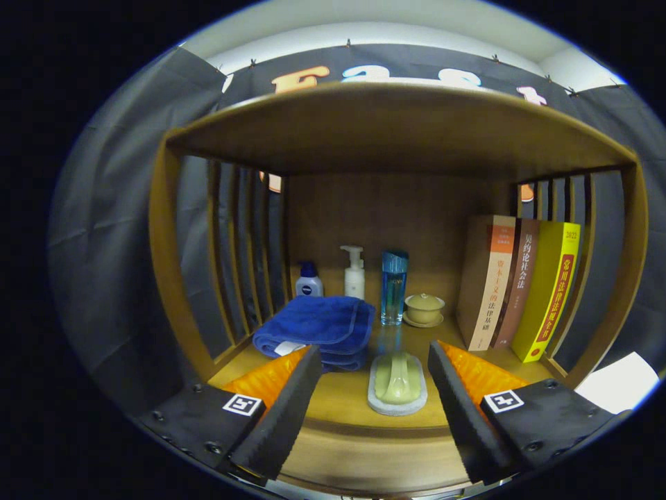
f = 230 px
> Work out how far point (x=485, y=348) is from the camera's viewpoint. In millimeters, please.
326
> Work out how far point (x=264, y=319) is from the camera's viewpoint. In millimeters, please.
486
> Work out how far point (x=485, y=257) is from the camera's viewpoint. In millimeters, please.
331
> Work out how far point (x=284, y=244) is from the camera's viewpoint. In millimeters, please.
576
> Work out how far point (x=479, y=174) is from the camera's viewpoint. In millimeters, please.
403
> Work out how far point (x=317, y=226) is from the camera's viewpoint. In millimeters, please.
568
